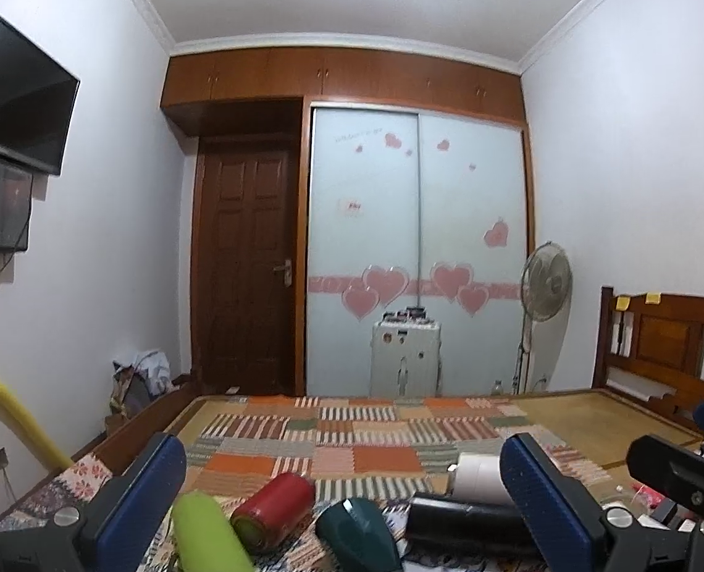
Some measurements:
Prompt: Distance of the white cup @ 480,477 from the lens in cm?
Response: 37.5

Prompt: Is the red bottle @ 276,511 more in the foreground than the dark green faceted cup @ 362,545?
Response: No

Prompt: Quick one: how much further out is the bed @ 578,424 than the black flask @ 467,526 in cm?
Response: 83.4

Prompt: Guess how far point 253,546 is from the lens. (Unit: cm)
Response: 31.7

Prompt: From where this photo was taken, how far away is the lime green tumbler @ 214,554 in cm?
Response: 24.0

